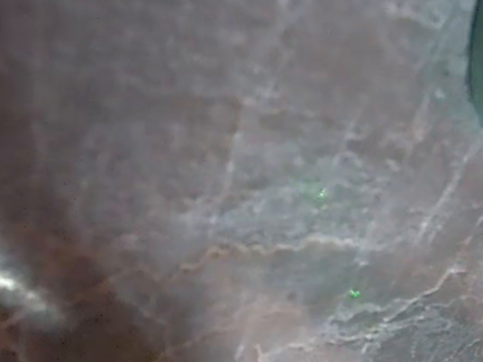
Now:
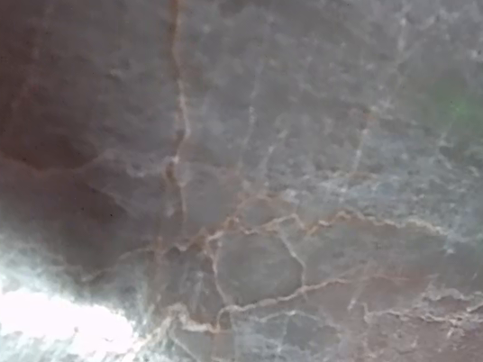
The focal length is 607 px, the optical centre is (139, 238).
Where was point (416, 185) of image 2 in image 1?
[316, 195]
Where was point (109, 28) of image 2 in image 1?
out of view
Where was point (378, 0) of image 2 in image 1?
out of view
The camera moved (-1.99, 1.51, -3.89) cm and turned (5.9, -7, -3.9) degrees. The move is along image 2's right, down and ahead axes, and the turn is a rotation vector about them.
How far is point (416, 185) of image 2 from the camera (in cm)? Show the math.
In image 1: (316, 195)
Lens distortion: small
With the camera's turn undone = (316, 195) rotated by (-5.9, 7, 3.9) degrees = (400, 272)
Parallax in y = 272 − 185 = 87 px
Pixels from centre = 272 − 238 = 34 px
Depth = (focal length × move down − pixels from centre × move ahead) / parallax = (607 × 1.51 − 34 × (-3.89)) / 87 = (916.57 − (-132.26)) / 87 = 1048.83 / 87 = 12.1 cm
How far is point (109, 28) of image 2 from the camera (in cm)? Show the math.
In image 1: out of view, so can't triangulate
Depth ≈ 8.1 cm
